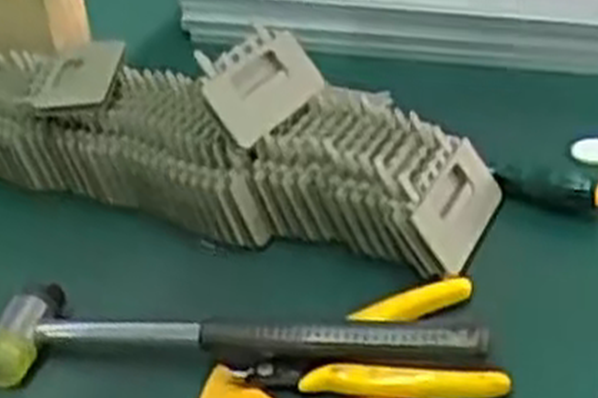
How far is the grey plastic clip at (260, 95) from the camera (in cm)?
60.5
